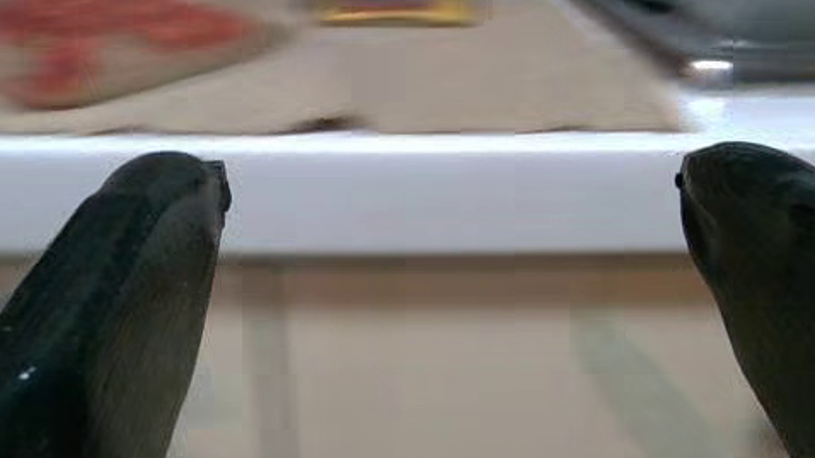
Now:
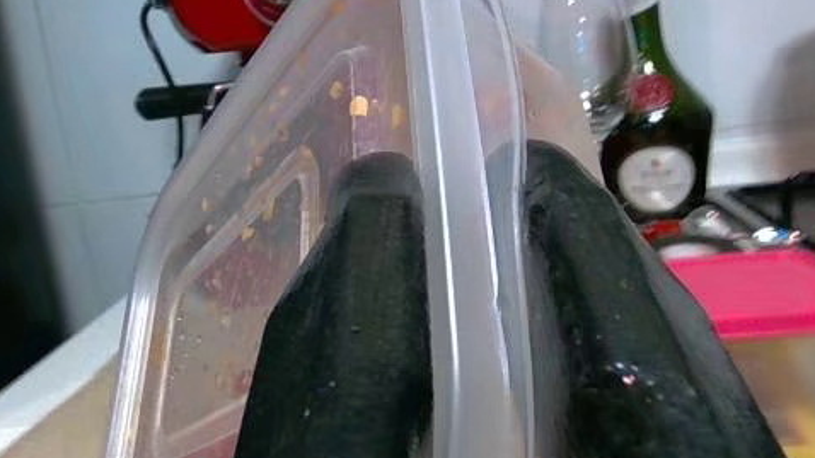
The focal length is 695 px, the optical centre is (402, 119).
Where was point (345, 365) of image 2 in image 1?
on the gripper
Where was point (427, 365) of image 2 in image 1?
on the gripper
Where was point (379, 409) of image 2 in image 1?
on the gripper
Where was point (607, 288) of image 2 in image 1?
on the gripper
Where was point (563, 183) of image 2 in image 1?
on the gripper
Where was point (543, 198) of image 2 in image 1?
on the gripper
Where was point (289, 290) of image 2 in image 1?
on the gripper
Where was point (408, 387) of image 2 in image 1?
on the gripper
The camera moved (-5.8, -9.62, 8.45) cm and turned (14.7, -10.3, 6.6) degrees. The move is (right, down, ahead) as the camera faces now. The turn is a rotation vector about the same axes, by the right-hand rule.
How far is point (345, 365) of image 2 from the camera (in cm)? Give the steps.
Same point in image 1: it moves with the camera, so can't triangulate
Estimated depth ≈ 5.9 cm
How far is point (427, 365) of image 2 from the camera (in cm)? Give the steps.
Same point in image 1: it moves with the camera, so can't triangulate
Estimated depth ≈ 6.3 cm
